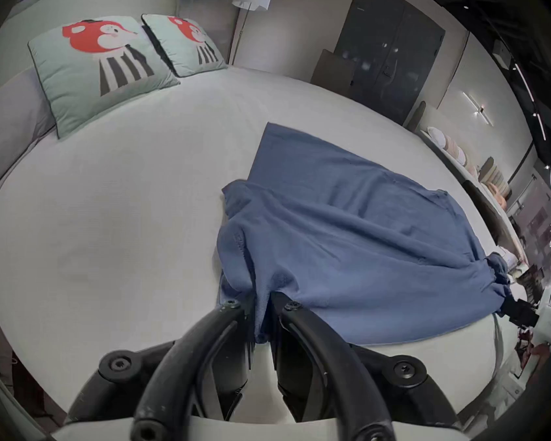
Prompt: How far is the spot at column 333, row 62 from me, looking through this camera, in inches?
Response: 51.8 inches

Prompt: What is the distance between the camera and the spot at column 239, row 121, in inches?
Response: 12.7 inches

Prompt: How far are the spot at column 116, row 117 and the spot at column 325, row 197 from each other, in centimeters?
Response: 43.6 centimeters

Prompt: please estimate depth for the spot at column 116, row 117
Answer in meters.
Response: 0.252 meters

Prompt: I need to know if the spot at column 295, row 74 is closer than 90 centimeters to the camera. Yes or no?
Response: no

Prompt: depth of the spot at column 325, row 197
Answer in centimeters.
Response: 23.2 centimeters

